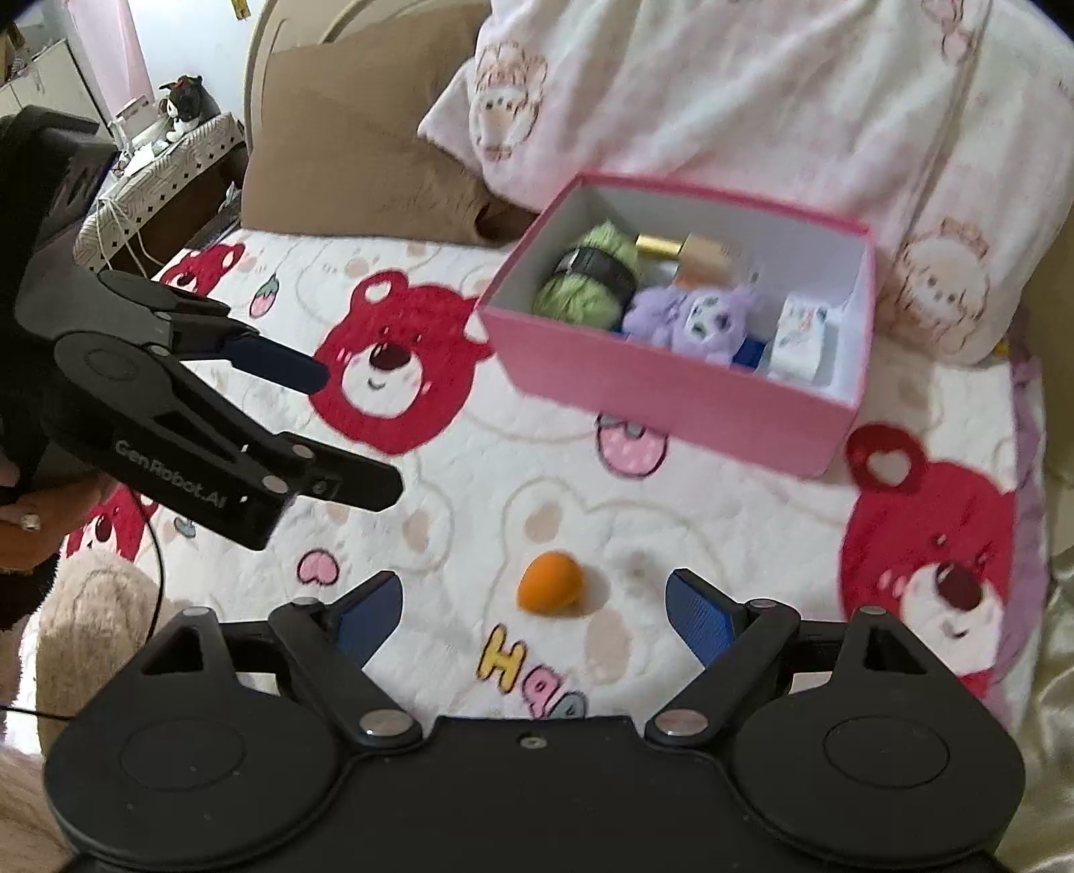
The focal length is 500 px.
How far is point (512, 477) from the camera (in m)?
0.411
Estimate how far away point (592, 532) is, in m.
0.373
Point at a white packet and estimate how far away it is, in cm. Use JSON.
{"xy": [803, 333], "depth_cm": 38.5}
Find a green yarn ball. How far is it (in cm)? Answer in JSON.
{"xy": [591, 283], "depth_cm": 40.3}
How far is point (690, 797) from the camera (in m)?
0.044
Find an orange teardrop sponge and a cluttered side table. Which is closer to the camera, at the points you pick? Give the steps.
Orange teardrop sponge: at (551, 581), depth: about 33.3 cm
Cluttered side table: at (155, 155), depth: about 97.1 cm
Depths: 33.3 < 97.1
Answer: orange teardrop sponge
